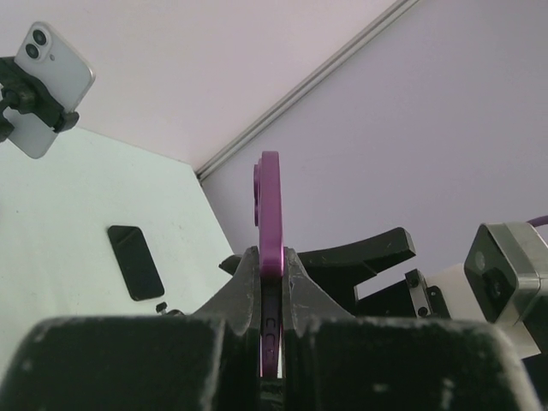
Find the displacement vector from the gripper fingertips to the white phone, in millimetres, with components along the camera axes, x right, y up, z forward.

(-230, 171, 183)

